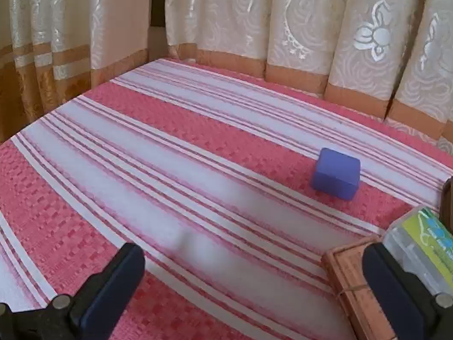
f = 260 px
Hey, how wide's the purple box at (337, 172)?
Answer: Best guess: 3.9 cm.
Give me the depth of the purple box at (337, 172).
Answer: Its depth is about 20.9 cm.
